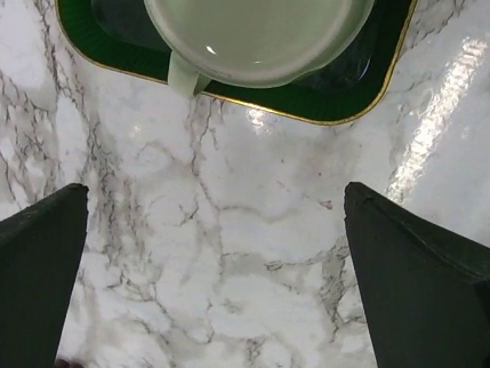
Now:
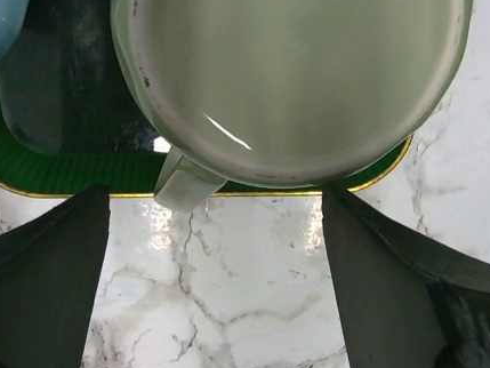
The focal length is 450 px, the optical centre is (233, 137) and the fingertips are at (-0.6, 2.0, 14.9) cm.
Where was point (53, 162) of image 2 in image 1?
[118, 45]
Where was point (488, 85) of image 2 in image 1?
[478, 69]
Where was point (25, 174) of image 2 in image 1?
[97, 48]
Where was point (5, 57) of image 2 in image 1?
out of view
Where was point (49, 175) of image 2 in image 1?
[112, 53]
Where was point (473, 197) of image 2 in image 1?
[445, 166]
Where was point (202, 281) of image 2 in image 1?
[209, 169]
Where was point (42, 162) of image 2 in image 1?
[110, 43]
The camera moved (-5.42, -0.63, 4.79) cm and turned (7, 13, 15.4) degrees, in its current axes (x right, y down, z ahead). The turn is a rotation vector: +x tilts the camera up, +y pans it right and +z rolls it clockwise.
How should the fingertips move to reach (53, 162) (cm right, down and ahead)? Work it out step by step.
Match in image 1: (118, 45)
Lens distortion: small
Corrected for the turn = (118, 45) rotated by (-7, -13, -15.4) degrees = (-11, 146)
Shift in x = -11 − 53 = -64 px
Pixels from centre = -11 − 233 = -244 px
Depth = (focal length × move right − pixels from centre × move ahead) / shift = (450 × (-5.42) − (-244) × 4.79) / (-64) = (-2439 − (-1168.76)) / (-64) = -1270.24 / (-64) = 19.8 cm
Right of the camera = (x − centre x) × depth / focal length = (53 − 233) × 19.8 / 450 = -7.9 cm
Down from the camera = (y − centre y) × depth / focal length = (162 − 137) × 19.8 / 450 = 1.1 cm
From the fingertips = (right, down, depth) − fingertips = (-7.9, 1.1, 19.8) − (-0.6, 2.0, 14.9) = (-7.3, -0.9, 4.9) cm
Is that point where the fingertips would close? no
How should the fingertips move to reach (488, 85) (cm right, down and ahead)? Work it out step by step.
Match in image 1: (478, 69)
Lens distortion: small
Corrected for the turn = (478, 69) rotated by (-7, -13, -15.4) degrees = (340, 84)
Shift in x = 340 − 488 = -148 px
Pixels from centre = 340 − 233 = 107 px
Depth = (focal length × move right − pixels from centre × move ahead) / shift = (450 × (-5.42) − 107 × 4.79) / (-148) = (-2439 − 512.53) / (-148) = -2951.53 / (-148) = 19.9 cm
Right of the camera = (x − centre x) × depth / focal length = (488 − 233) × 19.9 / 450 = 11.3 cm
Down from the camera = (y − centre y) × depth / focal length = (85 − 137) × 19.9 / 450 = -2.3 cm
From the fingertips = (right, down, depth) − fingertips = (11.3, -2.3, 19.9) − (-0.6, 2.0, 14.9) = (11.9, -4.3, 5.0) cm
Is that point where the fingertips would close? no
